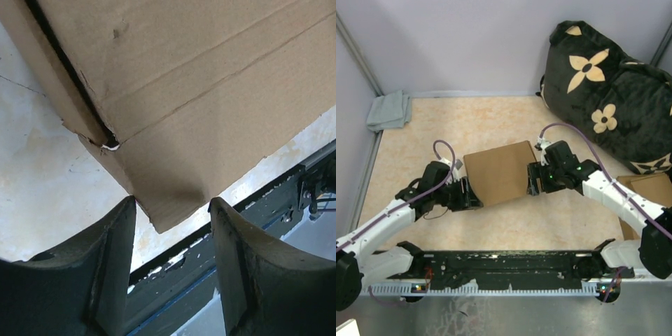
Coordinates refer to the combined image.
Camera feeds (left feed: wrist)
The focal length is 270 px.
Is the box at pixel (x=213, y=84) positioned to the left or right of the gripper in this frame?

Easy: right.

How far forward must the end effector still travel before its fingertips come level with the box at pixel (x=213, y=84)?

Approx. 3.8 centimeters.

